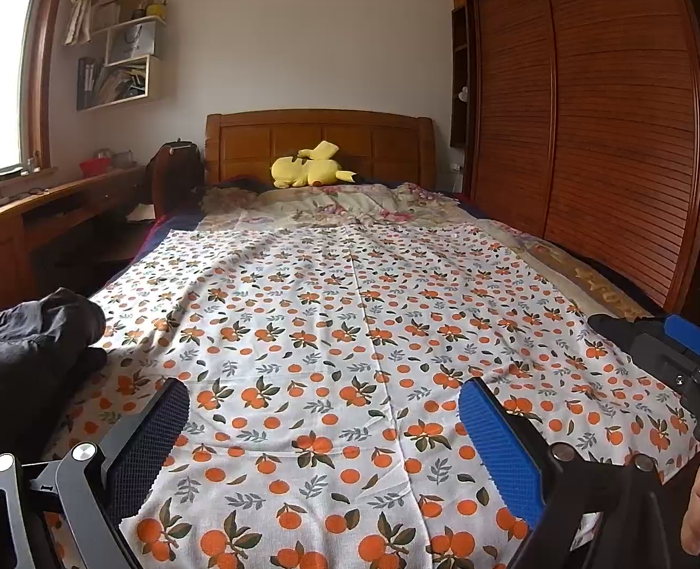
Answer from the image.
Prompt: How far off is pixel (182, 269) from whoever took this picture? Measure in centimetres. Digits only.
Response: 89.0

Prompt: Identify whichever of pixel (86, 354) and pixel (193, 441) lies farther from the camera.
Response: pixel (86, 354)

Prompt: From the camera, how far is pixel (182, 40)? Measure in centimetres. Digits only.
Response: 159.6

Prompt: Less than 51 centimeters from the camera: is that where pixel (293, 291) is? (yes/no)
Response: No

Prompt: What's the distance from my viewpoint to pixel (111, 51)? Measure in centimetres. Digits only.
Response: 135.8

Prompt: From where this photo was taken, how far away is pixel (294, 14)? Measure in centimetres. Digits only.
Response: 167.9

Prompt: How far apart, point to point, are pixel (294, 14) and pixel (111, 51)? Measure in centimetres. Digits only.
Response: 127.4

